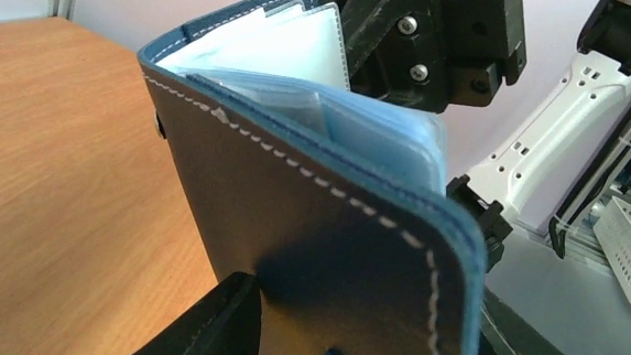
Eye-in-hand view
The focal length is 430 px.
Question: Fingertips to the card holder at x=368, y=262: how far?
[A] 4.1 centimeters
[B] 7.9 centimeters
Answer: A

